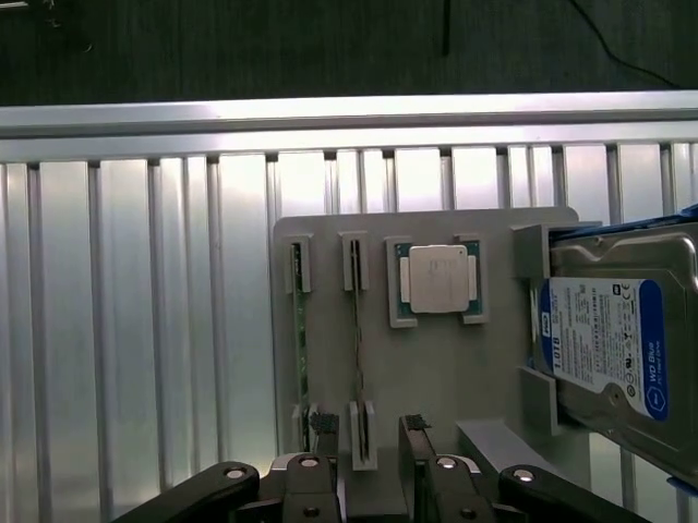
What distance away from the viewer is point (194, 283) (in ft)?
0.947

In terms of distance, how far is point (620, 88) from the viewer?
3.990ft

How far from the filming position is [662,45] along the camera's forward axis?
123.1 centimetres

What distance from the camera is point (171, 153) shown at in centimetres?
28.9

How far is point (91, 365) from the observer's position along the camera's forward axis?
28.4 cm

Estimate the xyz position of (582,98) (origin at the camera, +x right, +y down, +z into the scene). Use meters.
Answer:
(0.168, -0.120, 0.303)

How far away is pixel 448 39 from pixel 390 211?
108.8 centimetres

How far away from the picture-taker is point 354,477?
0.280 metres

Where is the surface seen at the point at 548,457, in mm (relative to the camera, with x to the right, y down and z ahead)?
(136, 130, 290)

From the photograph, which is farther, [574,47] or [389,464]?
[574,47]

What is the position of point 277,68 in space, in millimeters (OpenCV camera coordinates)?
(-191, -538, 1157)

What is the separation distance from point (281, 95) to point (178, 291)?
99.0 cm

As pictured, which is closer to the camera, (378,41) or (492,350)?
(492,350)

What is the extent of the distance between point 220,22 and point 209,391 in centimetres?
117.4

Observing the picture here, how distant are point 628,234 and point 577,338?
2.62 inches

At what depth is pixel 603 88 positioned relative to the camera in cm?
121.3

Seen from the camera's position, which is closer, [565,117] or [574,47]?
[565,117]

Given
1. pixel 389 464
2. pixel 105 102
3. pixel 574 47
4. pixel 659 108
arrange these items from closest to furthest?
pixel 389 464
pixel 659 108
pixel 105 102
pixel 574 47

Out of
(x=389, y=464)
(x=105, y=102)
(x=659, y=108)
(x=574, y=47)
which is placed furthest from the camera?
(x=574, y=47)

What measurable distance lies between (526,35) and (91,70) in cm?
120.1

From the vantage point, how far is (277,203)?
0.294 metres

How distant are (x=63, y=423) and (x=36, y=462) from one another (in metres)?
0.031

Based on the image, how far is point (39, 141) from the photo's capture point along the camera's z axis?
285 millimetres
